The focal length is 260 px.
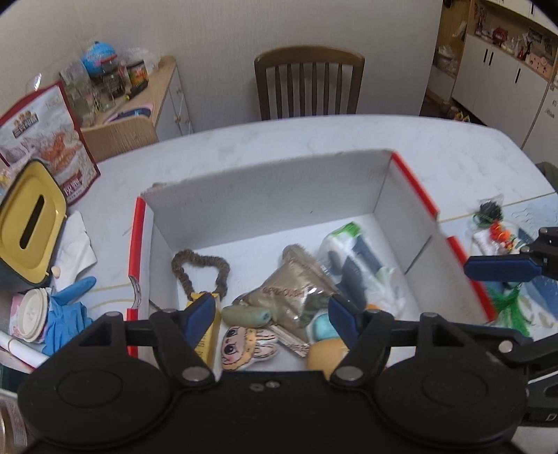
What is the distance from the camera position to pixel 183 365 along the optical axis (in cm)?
6.2

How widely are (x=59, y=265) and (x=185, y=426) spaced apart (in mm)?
417

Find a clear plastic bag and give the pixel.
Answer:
(363, 265)

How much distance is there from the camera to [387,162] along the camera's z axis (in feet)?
0.873

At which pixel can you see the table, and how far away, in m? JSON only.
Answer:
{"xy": [314, 140], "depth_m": 0.446}

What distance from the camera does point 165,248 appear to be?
0.282 m

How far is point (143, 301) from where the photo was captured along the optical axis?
0.602 feet

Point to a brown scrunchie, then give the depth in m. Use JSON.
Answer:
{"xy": [201, 267], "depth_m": 0.302}

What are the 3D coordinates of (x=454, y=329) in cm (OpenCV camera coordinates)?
(6.6, 3.3, 7.4)

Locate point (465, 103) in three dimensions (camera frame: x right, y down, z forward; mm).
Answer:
(1893, -1331, 1793)

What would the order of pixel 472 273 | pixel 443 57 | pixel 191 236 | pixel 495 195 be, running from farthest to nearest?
1. pixel 443 57
2. pixel 495 195
3. pixel 191 236
4. pixel 472 273

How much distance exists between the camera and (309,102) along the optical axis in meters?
1.018

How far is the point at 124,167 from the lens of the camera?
1.426 ft

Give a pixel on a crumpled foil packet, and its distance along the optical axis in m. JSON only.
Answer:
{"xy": [296, 297], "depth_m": 0.230}

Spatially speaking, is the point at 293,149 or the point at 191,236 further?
the point at 293,149

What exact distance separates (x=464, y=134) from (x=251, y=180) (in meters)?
0.586

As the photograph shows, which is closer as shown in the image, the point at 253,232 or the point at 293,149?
the point at 253,232

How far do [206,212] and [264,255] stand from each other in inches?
3.39

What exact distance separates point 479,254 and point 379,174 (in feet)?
0.674

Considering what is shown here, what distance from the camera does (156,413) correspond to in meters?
0.040

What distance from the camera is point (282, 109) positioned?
3.320 ft
